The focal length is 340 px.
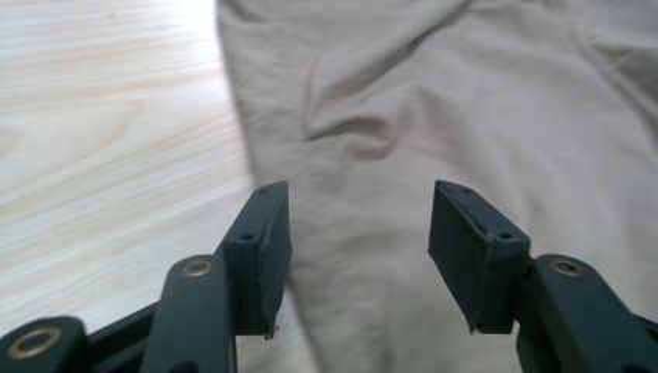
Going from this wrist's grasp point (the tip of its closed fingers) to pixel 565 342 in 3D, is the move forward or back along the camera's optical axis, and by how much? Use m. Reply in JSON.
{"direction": "back", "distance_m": 0.063}

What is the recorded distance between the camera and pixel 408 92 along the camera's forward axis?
0.18 metres

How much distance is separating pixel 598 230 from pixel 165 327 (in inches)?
7.66

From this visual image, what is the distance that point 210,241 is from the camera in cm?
11.6

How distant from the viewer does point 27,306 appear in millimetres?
94

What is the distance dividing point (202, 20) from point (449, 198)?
0.16 m

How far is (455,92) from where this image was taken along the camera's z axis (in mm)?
190

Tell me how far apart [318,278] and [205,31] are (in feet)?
0.47

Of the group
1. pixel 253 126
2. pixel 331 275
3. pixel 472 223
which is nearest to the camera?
pixel 472 223

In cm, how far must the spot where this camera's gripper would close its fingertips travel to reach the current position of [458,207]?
3.7

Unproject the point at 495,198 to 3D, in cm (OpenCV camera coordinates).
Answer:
(8.1, 0.6, 16.1)

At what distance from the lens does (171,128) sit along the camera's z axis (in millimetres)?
136

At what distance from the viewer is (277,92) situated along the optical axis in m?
0.16

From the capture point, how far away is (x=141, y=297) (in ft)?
0.33

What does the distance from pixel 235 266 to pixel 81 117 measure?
0.351 ft

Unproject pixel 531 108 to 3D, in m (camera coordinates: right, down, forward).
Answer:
(0.125, -0.048, 0.205)

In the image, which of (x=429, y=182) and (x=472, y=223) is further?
(x=429, y=182)

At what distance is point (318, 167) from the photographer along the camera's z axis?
0.14m

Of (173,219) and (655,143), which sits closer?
(173,219)

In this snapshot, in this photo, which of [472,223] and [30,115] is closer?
[472,223]

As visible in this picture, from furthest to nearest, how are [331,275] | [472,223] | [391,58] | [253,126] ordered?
[391,58]
[253,126]
[331,275]
[472,223]

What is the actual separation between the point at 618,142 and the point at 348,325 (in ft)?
0.70

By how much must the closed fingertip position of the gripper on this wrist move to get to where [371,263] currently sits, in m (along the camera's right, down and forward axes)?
(0.004, 0.019, 0.000)

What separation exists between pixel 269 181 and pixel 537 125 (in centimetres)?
16.6

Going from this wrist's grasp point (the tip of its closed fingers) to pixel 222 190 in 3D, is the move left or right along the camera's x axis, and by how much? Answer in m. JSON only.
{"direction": "left", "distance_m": 0.050}

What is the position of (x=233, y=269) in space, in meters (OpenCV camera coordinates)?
(-0.019, 0.017, 0.070)

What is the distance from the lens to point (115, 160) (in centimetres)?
12.4
